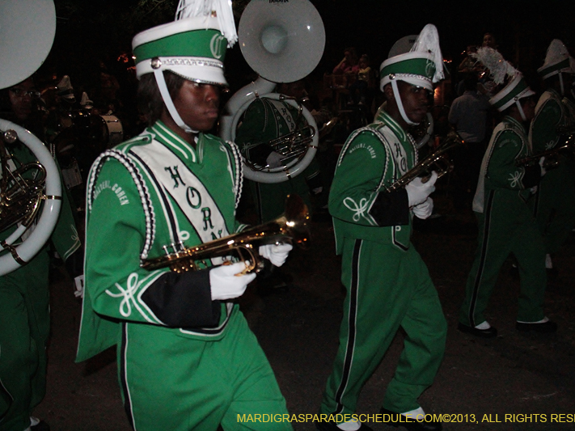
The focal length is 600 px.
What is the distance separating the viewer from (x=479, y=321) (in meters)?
4.81

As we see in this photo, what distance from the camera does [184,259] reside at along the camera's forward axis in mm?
1983

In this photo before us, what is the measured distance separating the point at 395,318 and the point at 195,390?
1.49 meters

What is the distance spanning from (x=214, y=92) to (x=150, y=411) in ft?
3.81

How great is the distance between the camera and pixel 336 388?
132 inches

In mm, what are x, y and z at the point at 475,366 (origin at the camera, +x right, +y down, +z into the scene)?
(1349, 1087, 4306)

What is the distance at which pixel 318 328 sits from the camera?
5.18 m

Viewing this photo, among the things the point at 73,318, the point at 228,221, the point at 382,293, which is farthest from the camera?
the point at 73,318

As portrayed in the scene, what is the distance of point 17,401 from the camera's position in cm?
333

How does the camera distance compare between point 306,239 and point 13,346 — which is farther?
point 13,346

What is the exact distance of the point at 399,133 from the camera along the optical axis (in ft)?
11.3

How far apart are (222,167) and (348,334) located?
4.51 feet

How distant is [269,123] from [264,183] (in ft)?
2.14

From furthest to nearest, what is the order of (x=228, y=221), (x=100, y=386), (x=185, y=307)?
(x=100, y=386) > (x=228, y=221) > (x=185, y=307)

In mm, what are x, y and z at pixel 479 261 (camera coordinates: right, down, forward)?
(1514, 362, 4710)

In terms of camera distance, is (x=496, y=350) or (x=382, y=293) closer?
(x=382, y=293)

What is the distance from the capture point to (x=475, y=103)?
9.21 m

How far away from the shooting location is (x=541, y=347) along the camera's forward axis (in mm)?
4606

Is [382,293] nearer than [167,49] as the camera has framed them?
No

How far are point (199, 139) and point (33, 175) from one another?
67.5 inches

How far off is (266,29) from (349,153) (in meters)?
2.80

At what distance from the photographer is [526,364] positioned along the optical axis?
14.2ft

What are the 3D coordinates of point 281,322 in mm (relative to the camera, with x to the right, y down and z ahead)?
(-50, 955, 5380)
